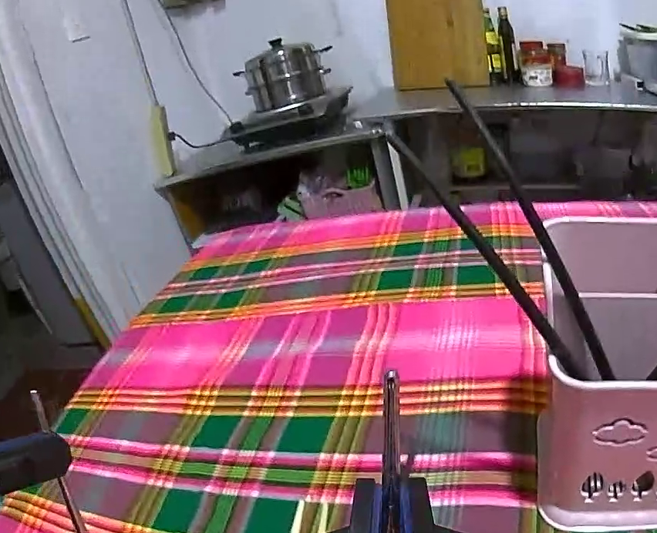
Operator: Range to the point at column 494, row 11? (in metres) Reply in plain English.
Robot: Its depth is about 1.35m.
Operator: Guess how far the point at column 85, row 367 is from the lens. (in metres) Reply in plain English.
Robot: 1.99m from the camera.
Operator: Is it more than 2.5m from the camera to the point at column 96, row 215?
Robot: no
